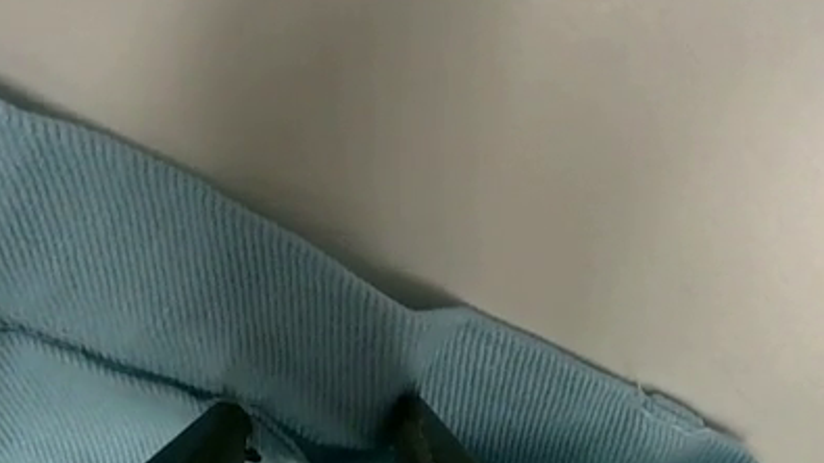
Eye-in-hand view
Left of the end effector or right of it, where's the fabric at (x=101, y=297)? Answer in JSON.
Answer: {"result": "left"}
